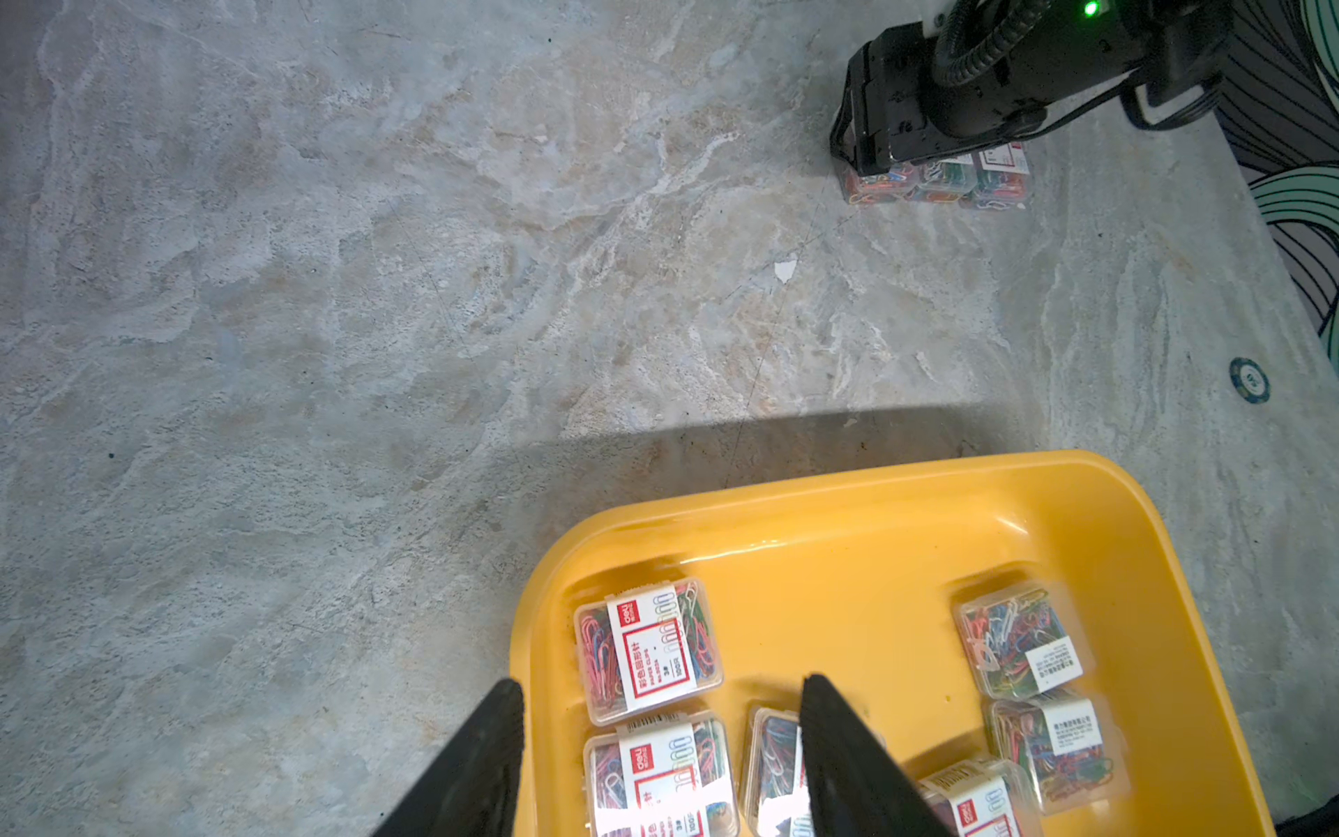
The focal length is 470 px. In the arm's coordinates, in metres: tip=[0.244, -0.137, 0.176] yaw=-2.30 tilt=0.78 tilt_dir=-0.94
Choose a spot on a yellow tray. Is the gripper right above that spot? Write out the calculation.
Yellow tray: pixel (834, 565)
Where the gripper would land: (602, 625)
Gap right in the image: about 0.140 m
Gap up in the image: about 0.028 m
Image right, in the arm's axes = (cos(yaw), sin(yaw)) = (cos(-2.30), sin(-2.30)) = (-0.666, -0.746)
Image up, in the arm's axes = (-sin(yaw), cos(yaw)) = (0.746, -0.666)
Move = gap right * image right + gap up * image up = 0.140 * (-0.666, -0.746) + 0.028 * (0.746, -0.666) = (-0.072, -0.123) m
New position = tip + move = (0.244, -0.137) + (-0.072, -0.123) = (0.172, -0.260) m
Distance to move = sqrt((-0.072)^2 + (-0.123)^2) = 0.143 m
Lined up (within 0.02 m)? 0.143 >= 0.02, so no
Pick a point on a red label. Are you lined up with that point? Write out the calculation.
Red label: pixel (639, 754)
Where the gripper would land: (602, 625)
Gap right in the image: about 0.018 m
Gap up in the image: about -0.051 m
Image right, in the arm's axes = (cos(yaw), sin(yaw)) = (cos(-2.30), sin(-2.30)) = (-0.666, -0.746)
Image up, in the arm's axes = (-sin(yaw), cos(yaw)) = (0.746, -0.666)
Move = gap right * image right + gap up * image up = 0.018 * (-0.666, -0.746) + (-0.051) * (0.746, -0.666) = (-0.050, 0.021) m
New position = tip + move = (0.244, -0.137) + (-0.050, 0.021) = (0.194, -0.116) m
Distance to move = sqrt((-0.050)^2 + 0.021^2) = 0.054 m
Lined up (within 0.02 m)? 0.054 >= 0.02, so no
